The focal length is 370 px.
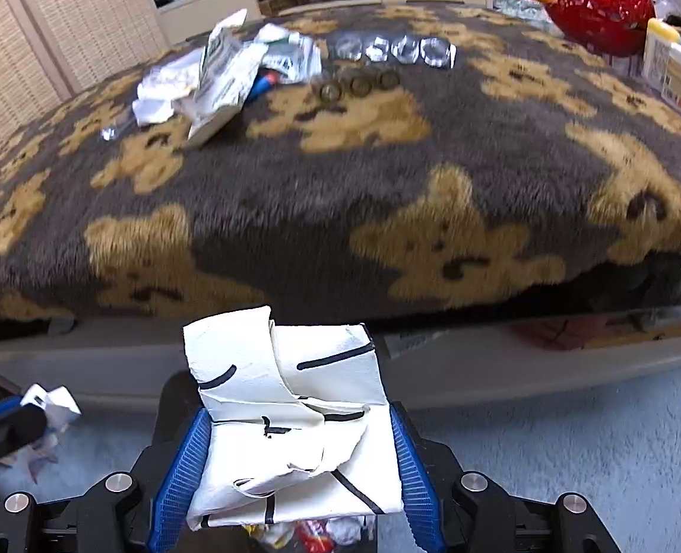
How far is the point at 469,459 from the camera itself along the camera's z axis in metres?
0.428

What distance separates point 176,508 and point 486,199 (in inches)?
7.01

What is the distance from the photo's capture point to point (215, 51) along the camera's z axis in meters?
0.240

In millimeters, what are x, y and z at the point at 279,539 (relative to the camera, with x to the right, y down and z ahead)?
(-63, 309, 347)

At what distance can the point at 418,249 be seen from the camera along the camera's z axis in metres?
0.196

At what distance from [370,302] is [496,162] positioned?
11.8 cm

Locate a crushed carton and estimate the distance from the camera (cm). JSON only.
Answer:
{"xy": [294, 419], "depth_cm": 9.7}

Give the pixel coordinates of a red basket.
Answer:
(596,4)

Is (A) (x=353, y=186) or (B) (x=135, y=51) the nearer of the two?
(A) (x=353, y=186)

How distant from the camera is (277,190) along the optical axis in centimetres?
17.9

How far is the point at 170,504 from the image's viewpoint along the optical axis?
0.212ft

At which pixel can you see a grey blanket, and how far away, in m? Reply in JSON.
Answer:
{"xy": [323, 188], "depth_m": 0.178}

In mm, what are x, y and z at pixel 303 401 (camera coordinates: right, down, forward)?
(-10, 35, 97)

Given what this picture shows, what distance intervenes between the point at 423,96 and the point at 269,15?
1494 millimetres

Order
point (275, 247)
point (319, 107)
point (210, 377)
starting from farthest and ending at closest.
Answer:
point (319, 107), point (275, 247), point (210, 377)

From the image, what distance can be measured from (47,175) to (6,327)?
262 mm

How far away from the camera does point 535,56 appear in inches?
11.51

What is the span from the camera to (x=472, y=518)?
0.204 ft

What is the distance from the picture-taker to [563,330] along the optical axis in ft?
1.217

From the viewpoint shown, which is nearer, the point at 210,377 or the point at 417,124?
the point at 210,377
